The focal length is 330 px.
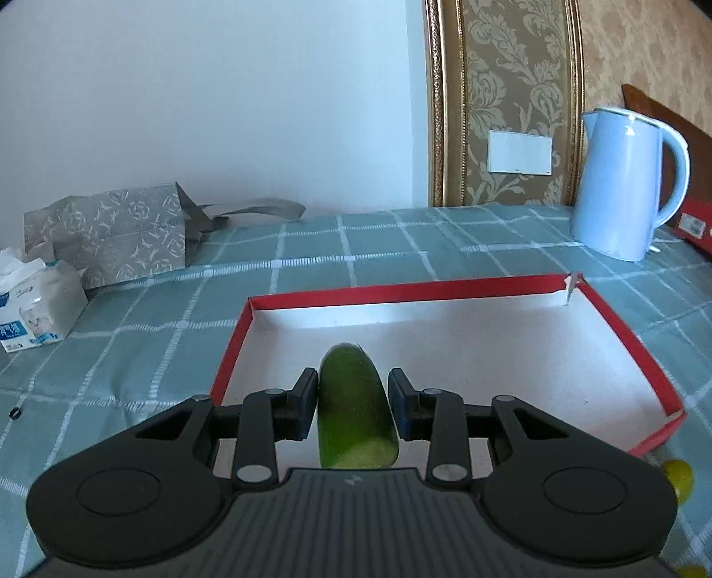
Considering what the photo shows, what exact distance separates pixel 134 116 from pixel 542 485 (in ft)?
2.66

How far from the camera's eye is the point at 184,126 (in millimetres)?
560

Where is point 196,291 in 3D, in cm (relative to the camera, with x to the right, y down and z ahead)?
(-18.1, -0.6, 35.9)

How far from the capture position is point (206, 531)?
1.63 inches

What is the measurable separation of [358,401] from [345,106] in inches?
24.98

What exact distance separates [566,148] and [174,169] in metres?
0.88

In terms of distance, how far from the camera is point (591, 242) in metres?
0.42

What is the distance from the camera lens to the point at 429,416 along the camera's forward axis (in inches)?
3.80

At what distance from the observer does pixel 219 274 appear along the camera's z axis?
0.39 metres

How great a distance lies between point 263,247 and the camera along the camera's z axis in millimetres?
452

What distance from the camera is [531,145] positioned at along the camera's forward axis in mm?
593

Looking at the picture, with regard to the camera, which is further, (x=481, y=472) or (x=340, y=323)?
(x=340, y=323)

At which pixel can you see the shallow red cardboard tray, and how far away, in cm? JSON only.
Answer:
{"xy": [624, 330], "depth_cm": 21.0}

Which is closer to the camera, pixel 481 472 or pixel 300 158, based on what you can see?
pixel 481 472

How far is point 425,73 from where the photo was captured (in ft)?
1.66

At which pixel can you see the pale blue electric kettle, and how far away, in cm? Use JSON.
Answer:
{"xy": [624, 187], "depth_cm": 35.5}

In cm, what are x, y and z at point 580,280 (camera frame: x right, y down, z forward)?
(22.5, -1.6, 27.4)

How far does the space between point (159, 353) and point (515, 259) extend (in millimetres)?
421

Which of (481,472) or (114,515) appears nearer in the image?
(114,515)
